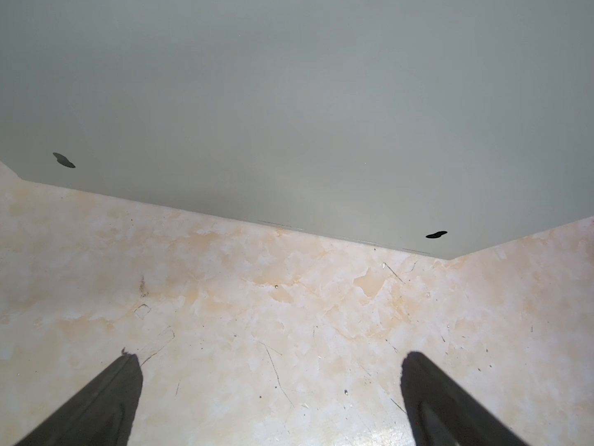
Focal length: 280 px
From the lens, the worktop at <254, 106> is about 16 cm away.
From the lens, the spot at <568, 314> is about 43 cm away.
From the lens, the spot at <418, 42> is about 12 cm away.
